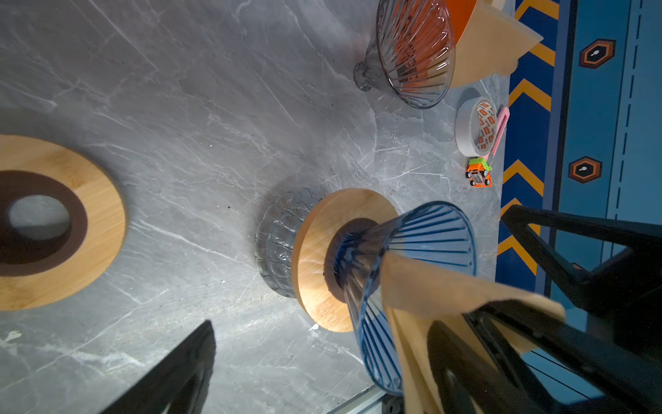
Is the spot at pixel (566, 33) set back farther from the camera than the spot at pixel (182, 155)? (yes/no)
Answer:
yes
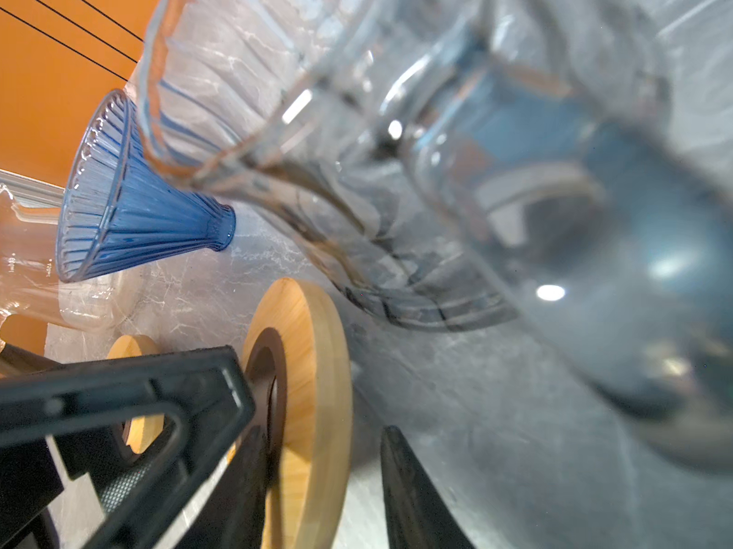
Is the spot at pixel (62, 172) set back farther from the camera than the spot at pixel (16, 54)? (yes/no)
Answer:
yes
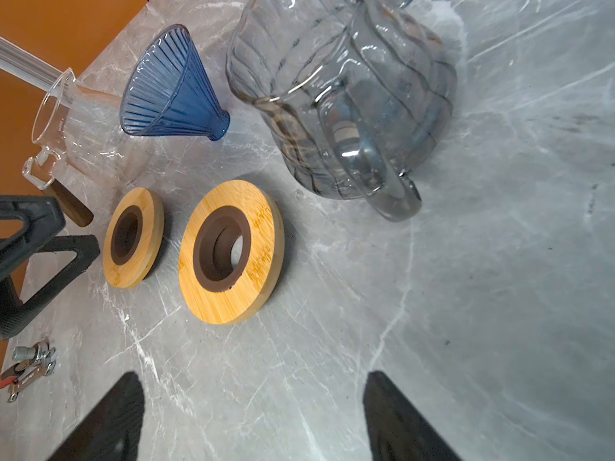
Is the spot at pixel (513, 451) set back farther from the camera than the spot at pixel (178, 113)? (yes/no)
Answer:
no
